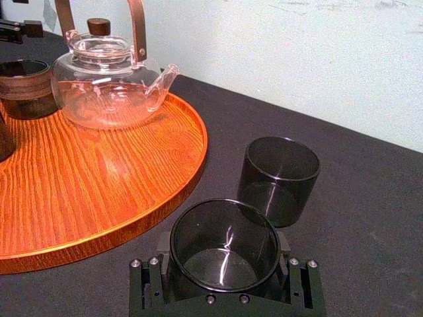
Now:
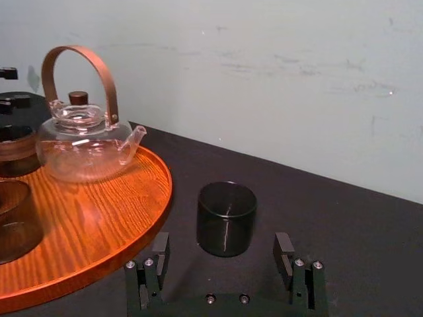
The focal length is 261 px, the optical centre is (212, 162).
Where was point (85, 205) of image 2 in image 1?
[108, 155]
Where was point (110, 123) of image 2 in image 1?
[137, 60]
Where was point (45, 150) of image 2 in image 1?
[63, 92]
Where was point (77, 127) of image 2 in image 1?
[98, 63]
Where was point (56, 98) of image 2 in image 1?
[73, 27]
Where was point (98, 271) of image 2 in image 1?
[124, 234]
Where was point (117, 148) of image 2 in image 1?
[144, 92]
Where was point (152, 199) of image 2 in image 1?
[184, 153]
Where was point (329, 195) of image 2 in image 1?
[392, 162]
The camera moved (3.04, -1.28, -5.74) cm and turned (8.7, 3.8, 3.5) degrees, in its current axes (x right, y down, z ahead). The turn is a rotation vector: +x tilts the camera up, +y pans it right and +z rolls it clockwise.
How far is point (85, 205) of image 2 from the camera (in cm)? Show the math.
In image 1: (108, 155)
Lens distortion: small
Without the rotation = (108, 155) rotated by (-8.7, -3.8, -3.5) degrees = (87, 202)
Disparity in y = 202 - 205 = -3 px, too small to triangulate
Estimated depth: about 34.9 cm
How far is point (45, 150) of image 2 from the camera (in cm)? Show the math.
In image 1: (63, 92)
Lens distortion: small
Without the rotation = (63, 92) rotated by (-8.7, -3.8, -3.5) degrees = (41, 141)
Disparity in y = 141 - 150 = -9 px, too small to triangulate
Estimated depth: about 36.8 cm
